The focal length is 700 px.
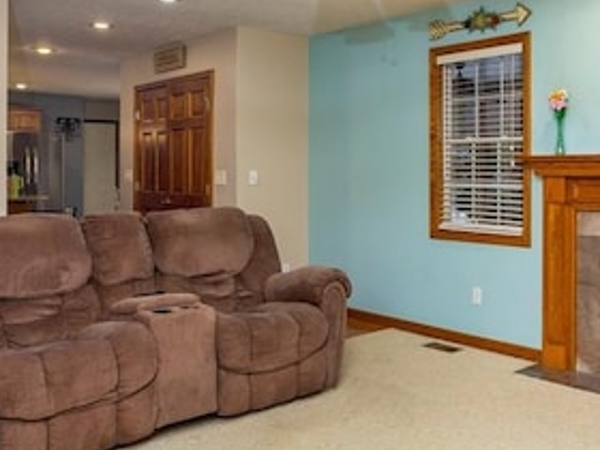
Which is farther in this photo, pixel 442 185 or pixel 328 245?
pixel 328 245

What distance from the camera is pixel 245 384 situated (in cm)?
371

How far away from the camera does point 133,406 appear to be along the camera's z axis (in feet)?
11.1

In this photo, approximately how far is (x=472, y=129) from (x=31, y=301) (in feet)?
9.96

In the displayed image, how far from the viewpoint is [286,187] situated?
6.33 m

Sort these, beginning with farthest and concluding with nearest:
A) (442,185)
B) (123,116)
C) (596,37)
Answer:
(123,116) > (442,185) > (596,37)

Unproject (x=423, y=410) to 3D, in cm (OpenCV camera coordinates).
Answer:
(65, 96, 370)

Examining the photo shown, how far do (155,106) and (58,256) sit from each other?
359cm

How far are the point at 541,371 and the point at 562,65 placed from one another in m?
1.95

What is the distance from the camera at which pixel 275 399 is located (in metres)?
3.82

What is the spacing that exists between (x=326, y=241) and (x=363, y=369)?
78.7 inches

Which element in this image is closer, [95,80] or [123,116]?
[123,116]

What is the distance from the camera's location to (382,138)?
18.7 feet

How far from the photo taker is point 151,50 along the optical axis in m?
7.12

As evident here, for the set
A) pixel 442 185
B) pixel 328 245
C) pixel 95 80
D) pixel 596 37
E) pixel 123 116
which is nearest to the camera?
pixel 596 37

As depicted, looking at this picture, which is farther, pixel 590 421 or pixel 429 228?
pixel 429 228

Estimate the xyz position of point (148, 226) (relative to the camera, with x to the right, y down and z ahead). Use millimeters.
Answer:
(-830, -5, 4195)

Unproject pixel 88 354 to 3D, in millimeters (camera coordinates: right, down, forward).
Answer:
(-876, 542, 3254)

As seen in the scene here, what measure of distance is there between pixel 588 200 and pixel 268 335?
207 centimetres

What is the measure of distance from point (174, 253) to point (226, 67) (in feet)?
8.06

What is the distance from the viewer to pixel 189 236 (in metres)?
4.21

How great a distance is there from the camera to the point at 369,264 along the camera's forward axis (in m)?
5.90

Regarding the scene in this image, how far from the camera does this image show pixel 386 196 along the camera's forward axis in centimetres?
569
